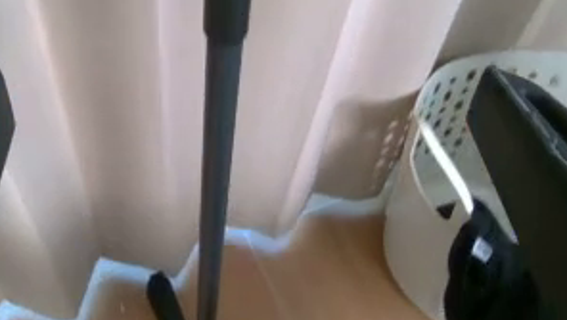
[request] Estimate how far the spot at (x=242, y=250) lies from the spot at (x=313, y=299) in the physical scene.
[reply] around 5.9 inches
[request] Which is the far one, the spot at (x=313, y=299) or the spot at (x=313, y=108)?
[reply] the spot at (x=313, y=299)
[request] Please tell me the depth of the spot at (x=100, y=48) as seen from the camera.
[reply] around 25.2 inches
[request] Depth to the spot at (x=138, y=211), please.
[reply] around 35.4 inches
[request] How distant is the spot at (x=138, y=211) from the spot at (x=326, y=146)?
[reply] around 13.6 inches
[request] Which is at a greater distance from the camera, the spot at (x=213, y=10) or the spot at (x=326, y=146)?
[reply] the spot at (x=326, y=146)
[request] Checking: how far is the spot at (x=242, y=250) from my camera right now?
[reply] around 45.5 inches
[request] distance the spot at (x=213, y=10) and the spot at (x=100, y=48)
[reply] around 12.8 inches
